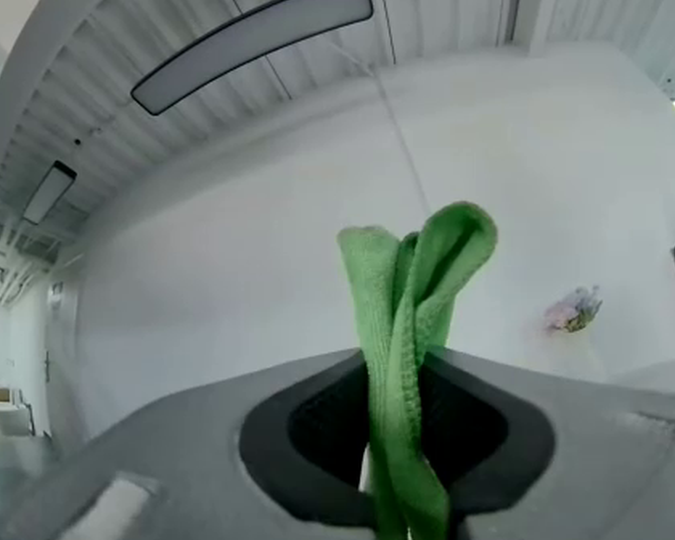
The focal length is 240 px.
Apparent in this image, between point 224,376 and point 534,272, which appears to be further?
point 224,376

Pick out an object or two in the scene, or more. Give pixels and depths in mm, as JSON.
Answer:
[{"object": "folded cloth", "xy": [407, 349], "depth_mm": 87}]

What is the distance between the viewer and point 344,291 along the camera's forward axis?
94.6cm

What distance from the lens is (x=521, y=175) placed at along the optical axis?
30.16 inches

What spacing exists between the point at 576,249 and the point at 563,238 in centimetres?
6.8

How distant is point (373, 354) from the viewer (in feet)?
0.31

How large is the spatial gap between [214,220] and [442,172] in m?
1.21

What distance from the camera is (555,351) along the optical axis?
615mm

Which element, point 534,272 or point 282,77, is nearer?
point 534,272

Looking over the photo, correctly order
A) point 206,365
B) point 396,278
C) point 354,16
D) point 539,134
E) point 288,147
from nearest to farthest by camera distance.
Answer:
point 396,278 < point 354,16 < point 539,134 < point 206,365 < point 288,147

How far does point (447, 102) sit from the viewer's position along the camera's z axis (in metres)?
0.97

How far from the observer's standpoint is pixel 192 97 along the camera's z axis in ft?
4.22

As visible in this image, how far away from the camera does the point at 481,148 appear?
85.5 centimetres

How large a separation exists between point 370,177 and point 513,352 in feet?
2.96

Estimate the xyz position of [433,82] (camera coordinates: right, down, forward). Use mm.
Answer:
(496, -1049, 1035)

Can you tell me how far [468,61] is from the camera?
39.00 inches

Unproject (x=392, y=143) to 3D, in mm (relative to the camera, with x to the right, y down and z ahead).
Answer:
(245, -595, 1022)

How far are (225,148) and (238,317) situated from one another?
1.10 meters
